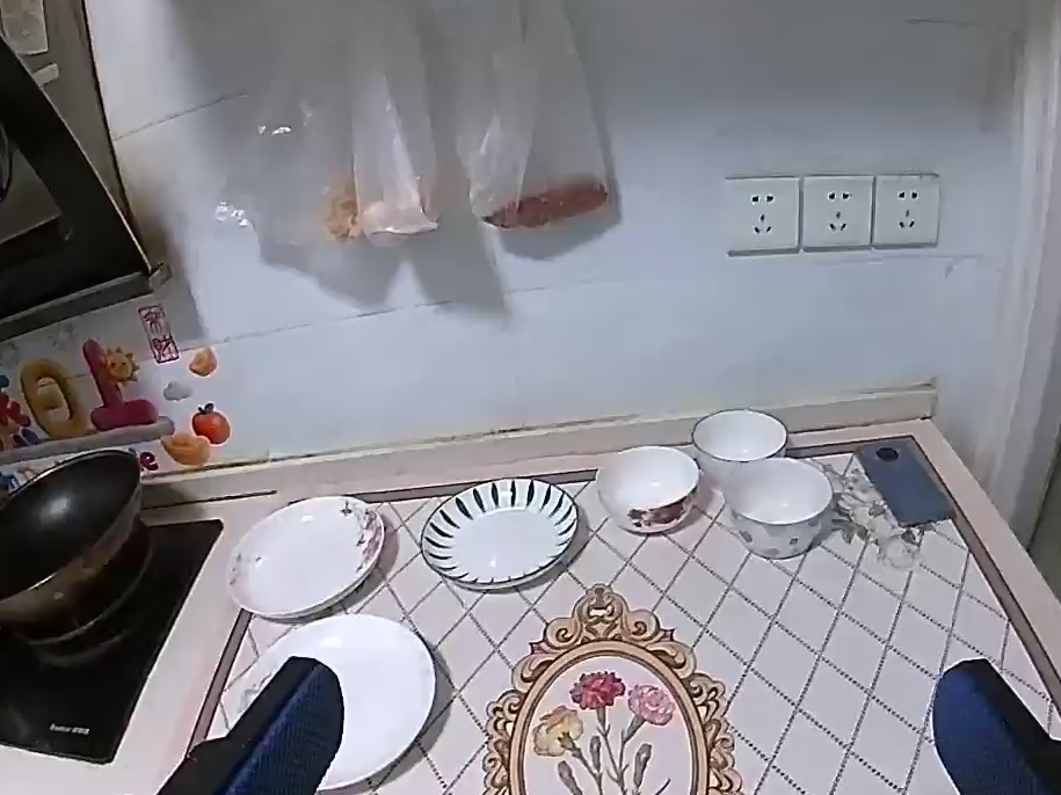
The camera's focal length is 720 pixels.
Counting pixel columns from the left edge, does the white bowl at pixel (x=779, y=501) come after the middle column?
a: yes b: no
a: yes
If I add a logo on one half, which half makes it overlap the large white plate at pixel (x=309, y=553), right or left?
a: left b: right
a: left
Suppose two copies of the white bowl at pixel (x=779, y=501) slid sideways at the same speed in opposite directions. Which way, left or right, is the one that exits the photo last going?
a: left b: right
a: left
